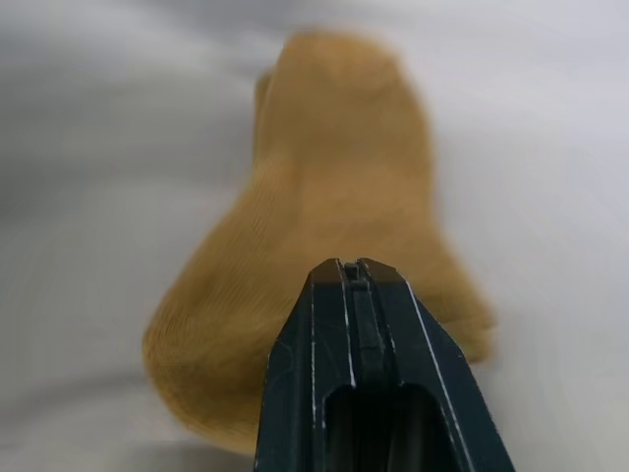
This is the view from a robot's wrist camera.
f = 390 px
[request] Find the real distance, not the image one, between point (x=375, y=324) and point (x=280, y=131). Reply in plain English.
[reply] The distance of point (x=375, y=324) from point (x=280, y=131) is about 3.8 inches.
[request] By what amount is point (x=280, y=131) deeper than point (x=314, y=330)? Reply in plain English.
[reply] From the camera, point (x=280, y=131) is more distant than point (x=314, y=330) by 3.1 inches.
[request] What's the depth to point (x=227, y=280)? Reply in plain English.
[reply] The camera's distance to point (x=227, y=280) comes out to 3.7 inches.
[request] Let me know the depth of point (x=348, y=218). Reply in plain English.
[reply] The image puts point (x=348, y=218) at a depth of 4.8 inches.
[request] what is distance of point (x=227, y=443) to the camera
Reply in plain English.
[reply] Point (x=227, y=443) sits 2.9 inches from the camera.
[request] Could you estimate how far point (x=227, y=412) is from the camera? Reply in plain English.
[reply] Point (x=227, y=412) is at a depth of 3.0 inches.
